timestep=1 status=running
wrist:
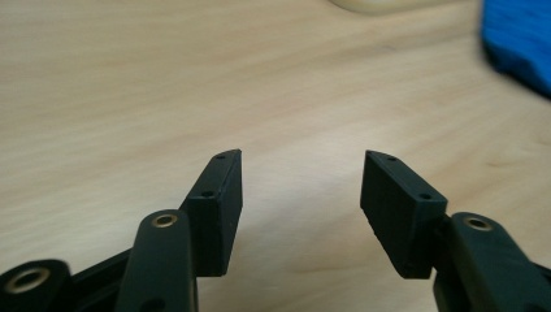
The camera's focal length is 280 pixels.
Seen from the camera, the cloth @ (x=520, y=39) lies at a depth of 23 cm.
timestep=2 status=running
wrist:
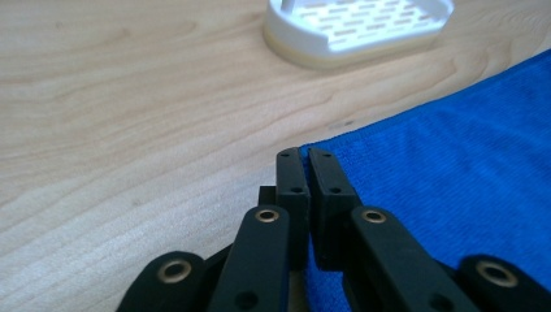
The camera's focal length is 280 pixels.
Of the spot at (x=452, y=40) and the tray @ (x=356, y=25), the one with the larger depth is the spot at (x=452, y=40).
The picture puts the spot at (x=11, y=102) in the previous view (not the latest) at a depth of 16 cm.
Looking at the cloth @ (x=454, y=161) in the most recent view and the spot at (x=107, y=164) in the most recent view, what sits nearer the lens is the spot at (x=107, y=164) in the most recent view.
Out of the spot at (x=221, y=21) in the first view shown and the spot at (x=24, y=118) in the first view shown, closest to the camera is the spot at (x=24, y=118) in the first view shown.
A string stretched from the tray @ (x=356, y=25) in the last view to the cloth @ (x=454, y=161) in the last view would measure 12 cm.
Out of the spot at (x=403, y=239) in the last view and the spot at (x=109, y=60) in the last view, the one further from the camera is the spot at (x=109, y=60) in the last view.
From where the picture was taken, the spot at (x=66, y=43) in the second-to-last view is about 20 cm away.
